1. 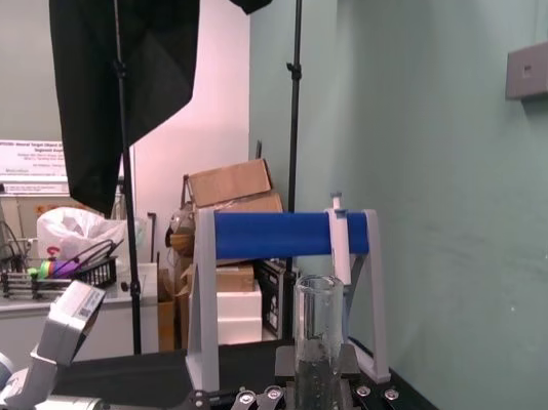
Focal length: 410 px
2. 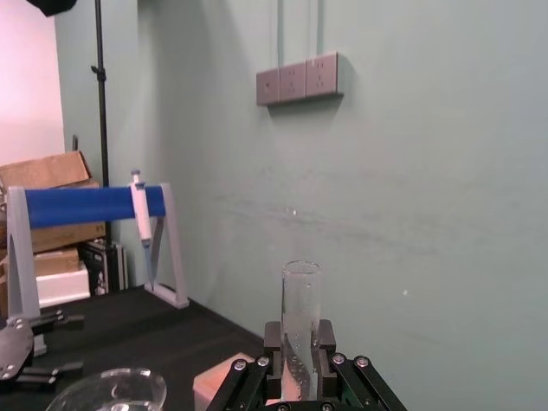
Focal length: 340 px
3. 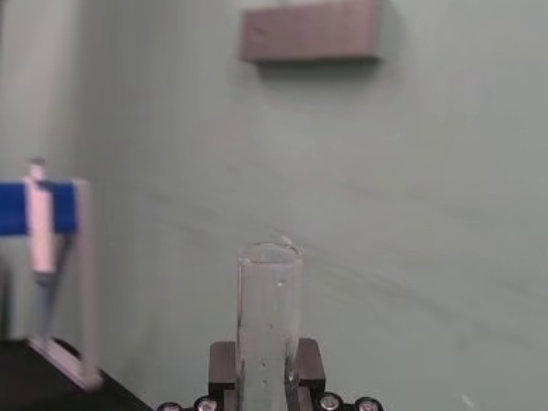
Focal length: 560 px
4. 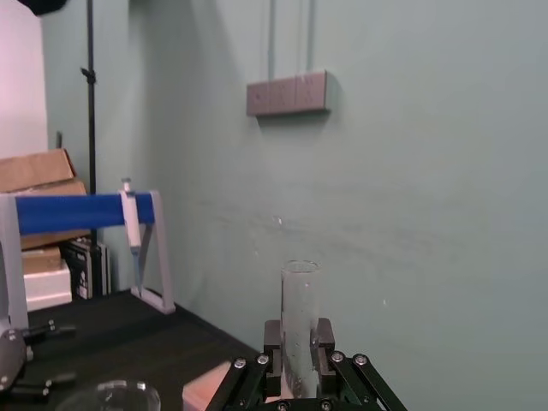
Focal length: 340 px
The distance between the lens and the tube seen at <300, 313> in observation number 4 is 0.15 metres.
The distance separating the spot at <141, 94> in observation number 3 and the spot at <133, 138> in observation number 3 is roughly 0.10 metres.
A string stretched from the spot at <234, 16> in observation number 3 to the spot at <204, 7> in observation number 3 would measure 0.09 metres.
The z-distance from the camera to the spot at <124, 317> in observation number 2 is 0.71 metres.
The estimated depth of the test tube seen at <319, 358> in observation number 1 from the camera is 0.15 metres.
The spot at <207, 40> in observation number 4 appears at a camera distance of 1.11 metres.
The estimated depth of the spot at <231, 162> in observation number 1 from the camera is 2.74 metres.
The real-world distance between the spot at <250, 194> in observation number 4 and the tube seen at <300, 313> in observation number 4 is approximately 0.88 metres.
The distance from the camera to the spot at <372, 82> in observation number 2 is 0.74 metres.
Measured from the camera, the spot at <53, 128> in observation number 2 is 2.42 metres away.
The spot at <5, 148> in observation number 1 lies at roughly 2.49 metres from the camera.
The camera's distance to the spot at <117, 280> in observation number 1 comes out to 1.32 metres.
